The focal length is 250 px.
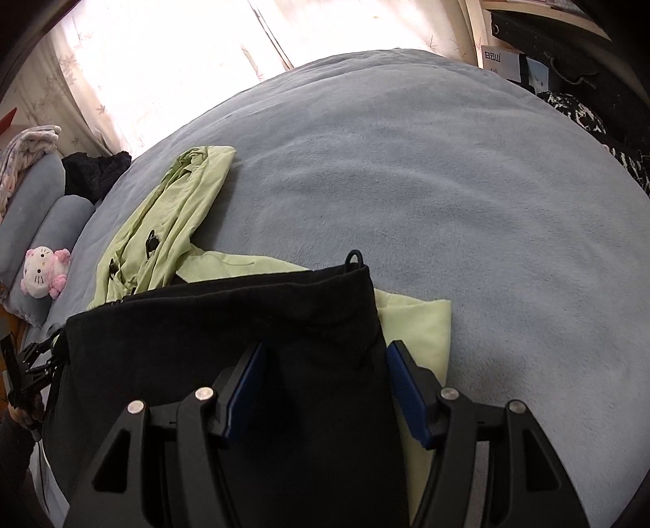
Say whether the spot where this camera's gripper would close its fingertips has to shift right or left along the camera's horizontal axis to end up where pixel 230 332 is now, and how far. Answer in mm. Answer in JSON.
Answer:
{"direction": "left", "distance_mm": 57}

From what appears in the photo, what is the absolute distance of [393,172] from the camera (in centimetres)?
20.2

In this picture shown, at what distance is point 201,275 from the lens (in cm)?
19.5

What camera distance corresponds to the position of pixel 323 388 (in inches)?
4.49

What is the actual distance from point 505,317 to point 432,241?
69 millimetres

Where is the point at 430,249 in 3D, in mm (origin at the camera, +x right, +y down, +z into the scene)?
(68, -20, 151)

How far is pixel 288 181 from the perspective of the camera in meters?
0.24

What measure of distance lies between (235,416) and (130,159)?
1313 mm

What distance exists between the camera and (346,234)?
179 millimetres

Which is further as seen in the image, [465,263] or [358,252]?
[358,252]

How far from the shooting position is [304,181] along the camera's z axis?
0.762 feet

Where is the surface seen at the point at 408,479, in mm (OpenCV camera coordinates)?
(39, 95, 85)

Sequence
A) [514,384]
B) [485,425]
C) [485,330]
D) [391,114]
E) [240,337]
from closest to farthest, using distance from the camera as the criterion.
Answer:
[485,425]
[514,384]
[485,330]
[240,337]
[391,114]

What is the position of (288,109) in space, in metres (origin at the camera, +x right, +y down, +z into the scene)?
(-0.071, -0.318, 0.382)

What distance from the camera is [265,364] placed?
11.8 centimetres

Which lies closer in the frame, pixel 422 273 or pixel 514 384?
pixel 514 384

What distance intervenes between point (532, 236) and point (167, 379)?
10.57 inches

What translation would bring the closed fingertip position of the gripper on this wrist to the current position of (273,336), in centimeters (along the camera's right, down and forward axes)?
(-3.0, -0.6, 0.1)

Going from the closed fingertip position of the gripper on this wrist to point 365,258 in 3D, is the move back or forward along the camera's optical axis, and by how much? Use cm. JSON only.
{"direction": "forward", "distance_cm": 3.3}

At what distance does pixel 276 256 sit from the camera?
187 mm

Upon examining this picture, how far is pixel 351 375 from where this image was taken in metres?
0.12

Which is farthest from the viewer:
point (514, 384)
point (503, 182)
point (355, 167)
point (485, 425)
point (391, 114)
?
point (391, 114)

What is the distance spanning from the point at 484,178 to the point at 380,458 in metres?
0.21

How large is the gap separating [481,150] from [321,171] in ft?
0.55

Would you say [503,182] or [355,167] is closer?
[503,182]

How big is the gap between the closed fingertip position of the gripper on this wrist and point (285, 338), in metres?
0.02

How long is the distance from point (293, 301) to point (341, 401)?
0.06 m
